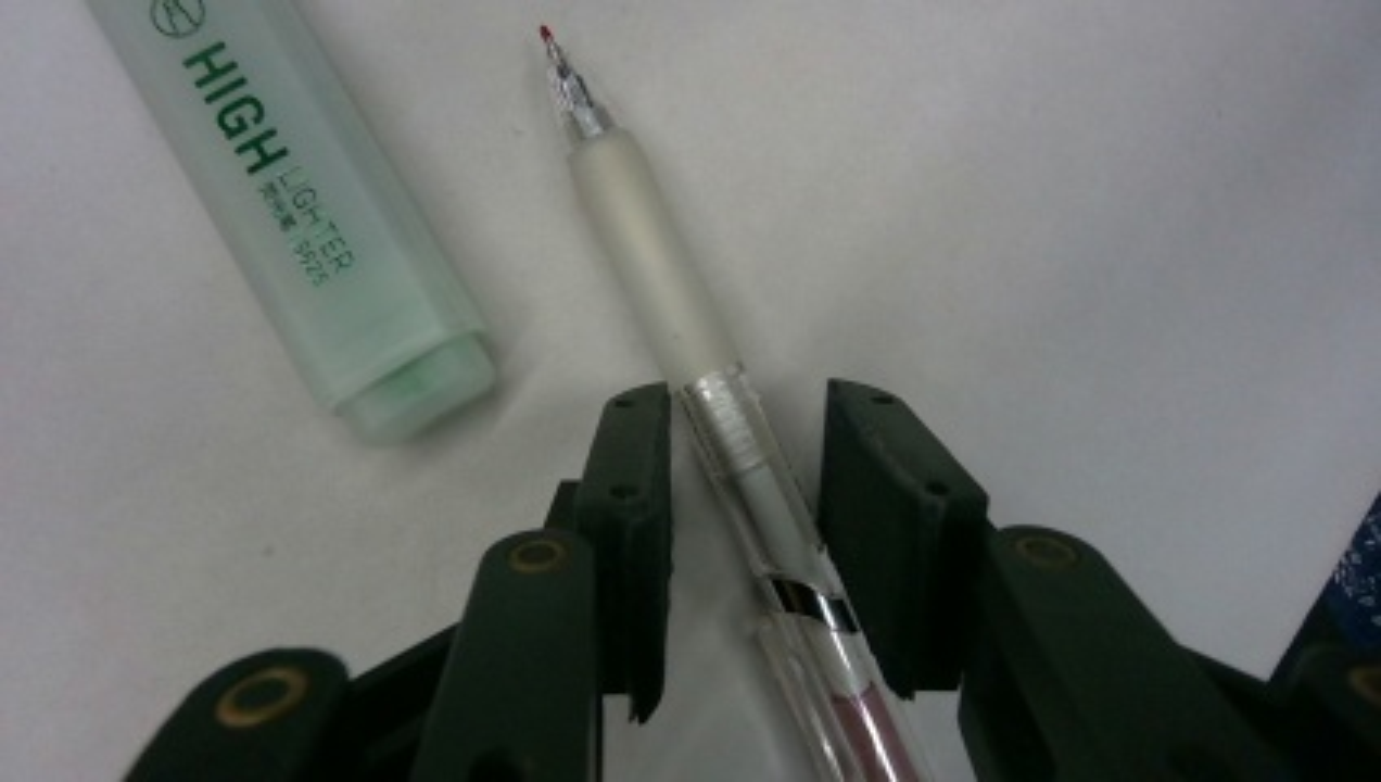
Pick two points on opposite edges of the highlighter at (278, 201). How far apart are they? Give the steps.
Real size ~ 2.6 cm
Opposite edges: (222, 235), (379, 143)
Apparent size = sqrt((379 - 222)**2 + (235 - 143)**2) = 182 px
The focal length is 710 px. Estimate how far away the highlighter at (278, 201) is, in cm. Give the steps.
Distance = focal length * real size / apparent size = 710 * 2.6 / 182 = 10.1 cm
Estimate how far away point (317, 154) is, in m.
0.10
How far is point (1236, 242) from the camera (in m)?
0.12
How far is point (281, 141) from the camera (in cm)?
9.8
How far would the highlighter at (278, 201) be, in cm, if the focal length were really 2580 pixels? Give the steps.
Distance = focal length * real size / apparent size = 2580 * 2.6 / 182 = 36.9 cm
